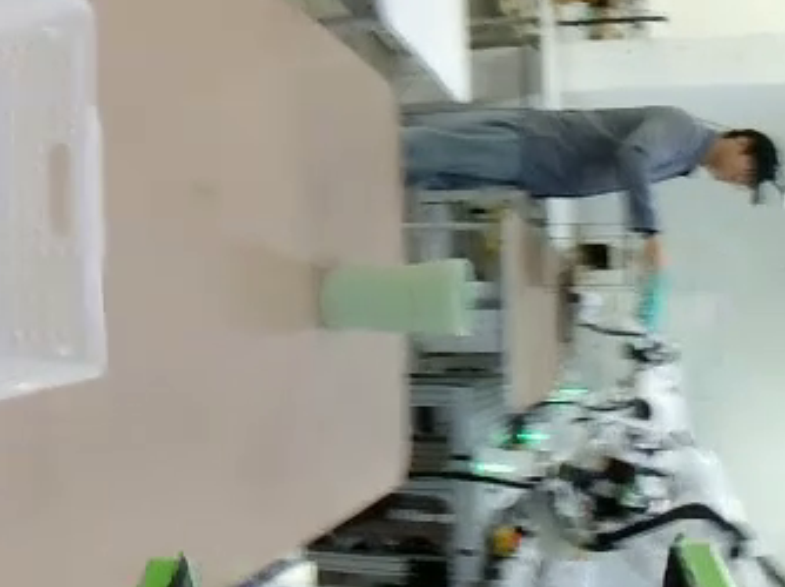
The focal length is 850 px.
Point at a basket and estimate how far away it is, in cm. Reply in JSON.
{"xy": [71, 36], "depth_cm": 43.5}
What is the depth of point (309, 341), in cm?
90.1
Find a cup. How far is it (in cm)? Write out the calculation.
Position in the image: (396, 297)
Edges: (396, 264), (396, 332)
Size in pixels = 332 - 264 = 68 px
True size ~ 7.5 cm
Depth = focal length * true size / size in pixels = 850 * 7.5 / 68 = 93.8 cm
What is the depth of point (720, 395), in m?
4.52
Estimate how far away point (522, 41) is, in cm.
420.8
